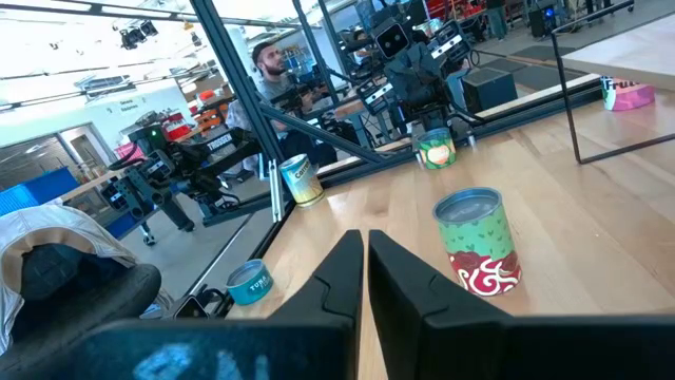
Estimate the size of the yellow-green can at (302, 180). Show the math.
Physical span ≈ 11.1 cm
Endpoints: (291, 157), (314, 203)
Span in the image = √((314 - 291)² + (203 - 157)²) = 51 px
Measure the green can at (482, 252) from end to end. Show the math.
Physical span ≈ 10.4 cm
Endpoints: (462, 190), (496, 294)
Span in the image = √((496 - 462)² + (294 - 190)²) = 109 px
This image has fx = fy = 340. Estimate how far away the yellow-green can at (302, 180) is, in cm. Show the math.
Distance from the camera = focal length · physical span / span in the image = 340 · 11.1 / 51 = 74.0 cm
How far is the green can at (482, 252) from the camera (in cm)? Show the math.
Distance from the camera = focal length · physical span / span in the image = 340 · 10.4 / 109 = 32.4 cm
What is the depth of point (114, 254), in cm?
128.9
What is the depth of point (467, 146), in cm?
68.4
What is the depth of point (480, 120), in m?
0.721
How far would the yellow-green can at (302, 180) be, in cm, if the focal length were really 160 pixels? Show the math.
Distance from the camera = focal length · physical span / span in the image = 160 · 11.1 / 51 = 34.8 cm
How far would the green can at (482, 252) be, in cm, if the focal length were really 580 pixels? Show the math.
Distance from the camera = focal length · physical span / span in the image = 580 · 10.4 / 109 = 55.3 cm
